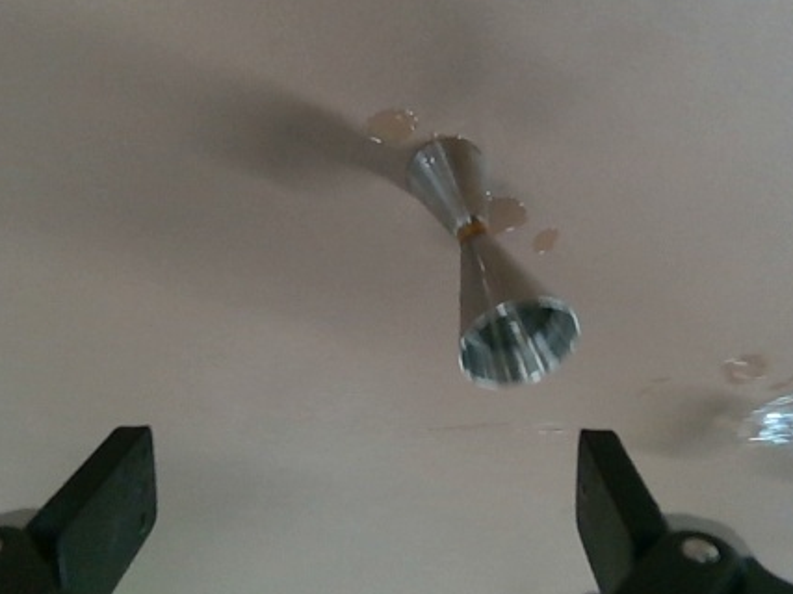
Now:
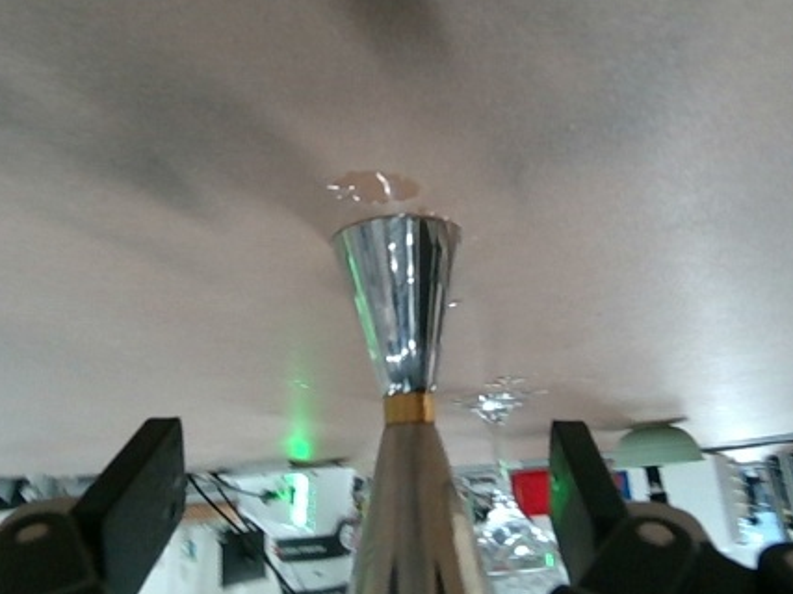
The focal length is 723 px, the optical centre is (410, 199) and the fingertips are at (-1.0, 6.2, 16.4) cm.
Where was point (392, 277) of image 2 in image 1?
[439, 178]
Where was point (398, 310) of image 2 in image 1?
[446, 187]
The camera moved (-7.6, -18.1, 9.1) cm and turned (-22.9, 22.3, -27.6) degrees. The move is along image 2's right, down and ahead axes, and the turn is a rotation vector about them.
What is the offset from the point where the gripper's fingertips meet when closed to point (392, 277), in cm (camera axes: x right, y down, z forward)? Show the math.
Same point in image 1: (439, 178)
Lens distortion: small
Corrected for the turn = (439, 178) rotated by (22.9, -22.3, 27.6) degrees = (229, -190)
Disparity in y = -190 - 277 = -467 px
Pixels from centre = -190 - 199 = -389 px
Depth = (focal length * move down - pixels from centre * move ahead) / disparity = (723 * (-18.1) - (-389) * 9.1) / (-467) = (-13086.3 - (-3539.9)) / (-467) = -9546.4 / (-467) = 20.4 cm
Right of the camera = (x - centre x) * depth / focal length = (392 - 410) * 20.4 / 723 = -0.5 cm
Down from the camera = (y - centre y) * depth / focal length = (277 - 199) * 20.4 / 723 = 2.2 cm
From the fingertips = (right, down, depth) - fingertips = (-0.5, 2.2, 20.4) - (-1.0, 6.2, 16.4) = (0.5, -4.0, 4.0) cm
Between the fingers? no
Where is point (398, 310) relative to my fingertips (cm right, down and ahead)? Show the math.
Same point in image 1: (446, 187)
Lens distortion: small
Corrected for the turn = (446, 187) rotated by (22.9, -22.3, 27.6) degrees = (232, -175)
Disparity in y = -175 - 310 = -485 px
Pixels from centre = -175 - 199 = -374 px
Depth = (focal length * move down - pixels from centre * move ahead) / disparity = (723 * (-18.1) - (-374) * 9.1) / (-485) = (-13086.3 - (-3403.4)) / (-485) = -9682.9 / (-485) = 20.0 cm
Right of the camera = (x - centre x) * depth / focal length = (398 - 410) * 20.0 / 723 = -0.3 cm
Down from the camera = (y - centre y) * depth / focal length = (310 - 199) * 20.0 / 723 = 3.1 cm
From the fingertips = (right, down, depth) - fingertips = (-0.3, 3.1, 20.0) - (-1.0, 6.2, 16.4) = (0.7, -3.1, 3.6) cm
Between the fingers? no
